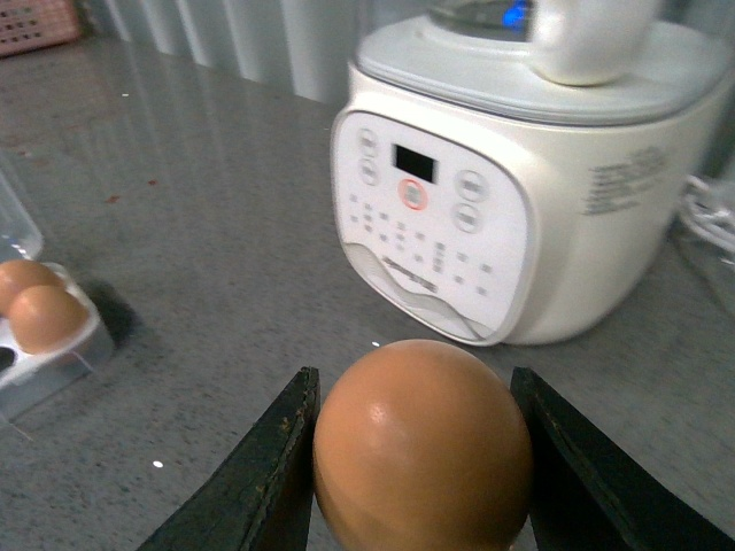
lens-to-surface at (x=718, y=350) distance = 31 cm
farther object (the surface at (x=271, y=126) | the surface at (x=552, y=320)) = The surface at (x=271, y=126)
the surface at (x=35, y=68) depth from viewpoint = 91 cm
the surface at (x=106, y=466) distance from lens = 26 cm
